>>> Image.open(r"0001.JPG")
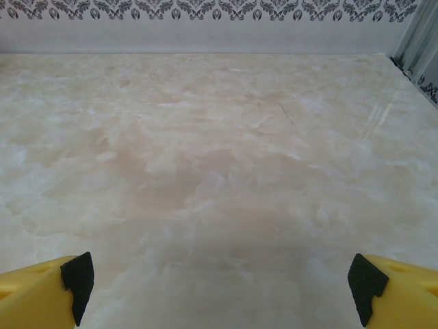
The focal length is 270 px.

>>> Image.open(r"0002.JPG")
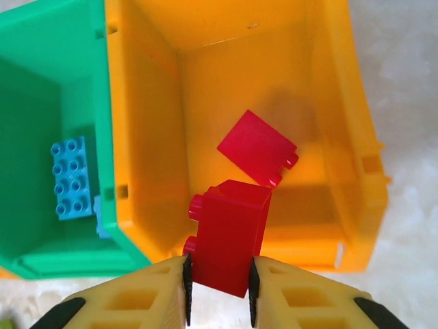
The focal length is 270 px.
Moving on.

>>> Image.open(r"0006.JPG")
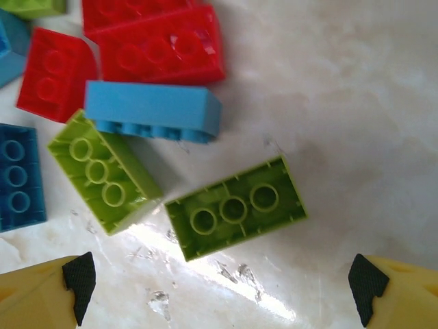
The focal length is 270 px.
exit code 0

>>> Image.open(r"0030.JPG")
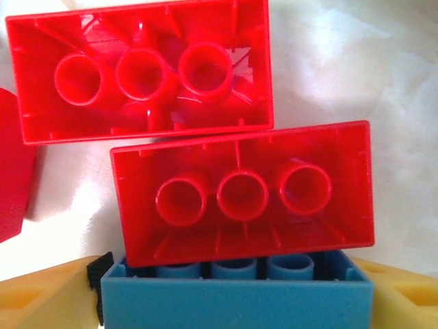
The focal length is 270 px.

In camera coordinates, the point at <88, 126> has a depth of 81 millimeters.
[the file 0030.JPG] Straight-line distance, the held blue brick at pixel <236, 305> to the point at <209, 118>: 52 millimeters.
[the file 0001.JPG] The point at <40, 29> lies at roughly 397 millimeters from the camera.
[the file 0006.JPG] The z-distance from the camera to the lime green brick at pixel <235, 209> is 138 millimeters.
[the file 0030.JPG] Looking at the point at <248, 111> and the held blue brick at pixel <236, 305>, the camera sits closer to the held blue brick at pixel <236, 305>.
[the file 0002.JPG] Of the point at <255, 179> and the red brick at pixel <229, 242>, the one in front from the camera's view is the red brick at pixel <229, 242>.
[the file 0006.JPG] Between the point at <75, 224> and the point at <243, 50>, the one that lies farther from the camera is the point at <75, 224>.
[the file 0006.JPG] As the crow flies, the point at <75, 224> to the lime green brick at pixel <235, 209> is 108 millimeters.
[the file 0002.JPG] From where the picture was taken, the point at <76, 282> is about 234 millimeters away.
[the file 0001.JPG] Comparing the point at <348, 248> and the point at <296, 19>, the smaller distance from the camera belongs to the point at <348, 248>.
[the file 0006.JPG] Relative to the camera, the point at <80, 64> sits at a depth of 152 millimeters.
